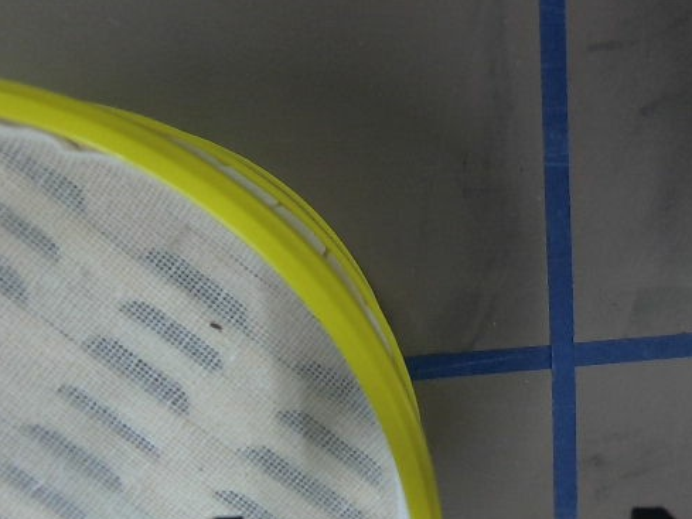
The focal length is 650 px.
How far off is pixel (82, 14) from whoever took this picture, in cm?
Approx. 24.8 centimetres.
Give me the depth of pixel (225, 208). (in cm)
Approx. 13.4 centimetres.
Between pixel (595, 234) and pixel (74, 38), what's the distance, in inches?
Approx. 8.3 inches.
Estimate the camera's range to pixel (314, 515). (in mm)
Approx. 177 millimetres.
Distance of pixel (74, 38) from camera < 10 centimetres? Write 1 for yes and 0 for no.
0
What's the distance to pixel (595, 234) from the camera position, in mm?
Approx. 257 millimetres.
